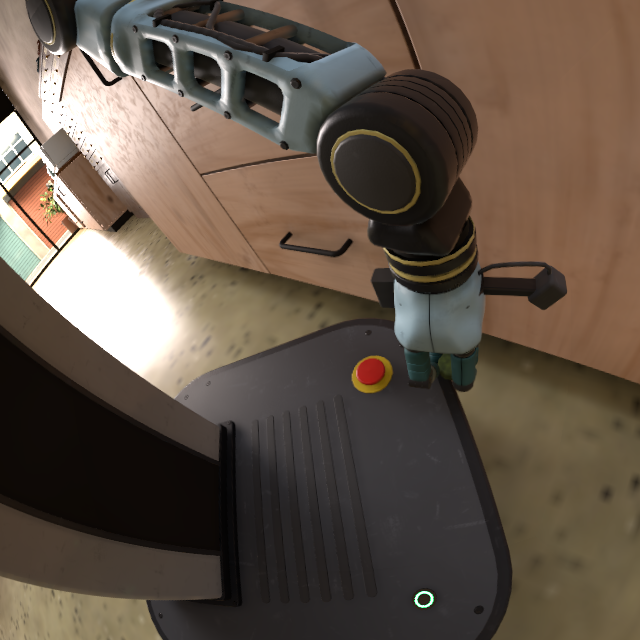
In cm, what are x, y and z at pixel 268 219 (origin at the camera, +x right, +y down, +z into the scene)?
(-9.7, -19.0, 58.0)

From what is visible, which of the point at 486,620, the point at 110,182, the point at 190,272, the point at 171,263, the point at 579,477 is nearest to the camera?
the point at 486,620

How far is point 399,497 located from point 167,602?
318 millimetres

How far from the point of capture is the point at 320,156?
138 mm

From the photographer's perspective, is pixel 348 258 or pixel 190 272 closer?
pixel 348 258

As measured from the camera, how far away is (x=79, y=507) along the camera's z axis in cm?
15.6

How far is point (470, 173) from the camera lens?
269mm

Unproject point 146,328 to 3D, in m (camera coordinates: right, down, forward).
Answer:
(-0.696, 0.034, 1.155)

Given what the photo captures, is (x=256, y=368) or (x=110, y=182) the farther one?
(x=110, y=182)

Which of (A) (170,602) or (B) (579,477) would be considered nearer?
(A) (170,602)

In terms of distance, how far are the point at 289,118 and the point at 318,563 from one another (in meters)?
0.345

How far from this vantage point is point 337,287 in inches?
25.32

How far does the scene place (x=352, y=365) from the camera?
1.221ft

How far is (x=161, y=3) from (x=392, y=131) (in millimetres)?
177

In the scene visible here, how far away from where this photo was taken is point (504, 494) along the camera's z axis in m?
0.393

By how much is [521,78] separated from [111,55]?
0.992 ft

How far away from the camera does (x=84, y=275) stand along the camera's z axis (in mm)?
2347

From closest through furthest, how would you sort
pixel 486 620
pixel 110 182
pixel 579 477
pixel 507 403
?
pixel 486 620
pixel 579 477
pixel 507 403
pixel 110 182

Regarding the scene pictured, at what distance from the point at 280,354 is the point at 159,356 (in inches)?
29.71

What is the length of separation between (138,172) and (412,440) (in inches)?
37.27

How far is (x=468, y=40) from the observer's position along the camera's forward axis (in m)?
0.161

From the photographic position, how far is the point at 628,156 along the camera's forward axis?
0.472ft

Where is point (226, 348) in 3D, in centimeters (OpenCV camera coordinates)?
(-26.3, 8.0, 87.1)
